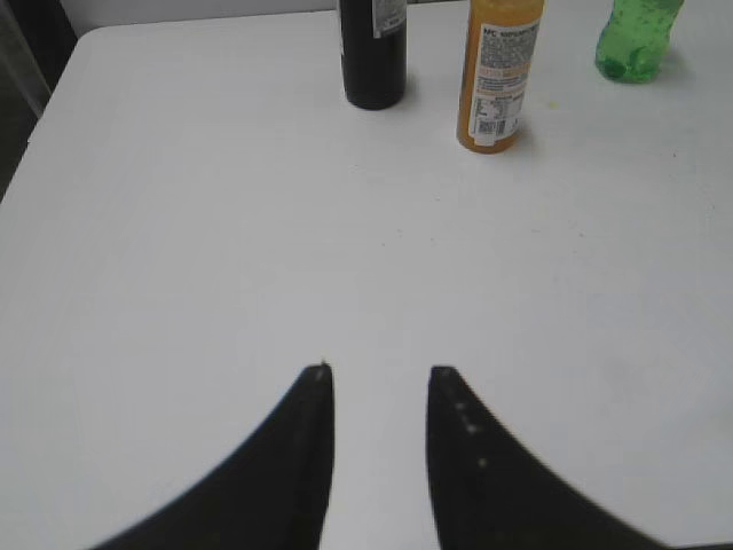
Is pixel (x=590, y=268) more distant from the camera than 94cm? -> no
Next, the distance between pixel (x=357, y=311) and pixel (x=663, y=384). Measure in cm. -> 19.7cm
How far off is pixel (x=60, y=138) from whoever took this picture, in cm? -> 52.3cm
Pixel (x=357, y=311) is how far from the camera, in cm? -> 39.1cm
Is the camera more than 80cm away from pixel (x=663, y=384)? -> no
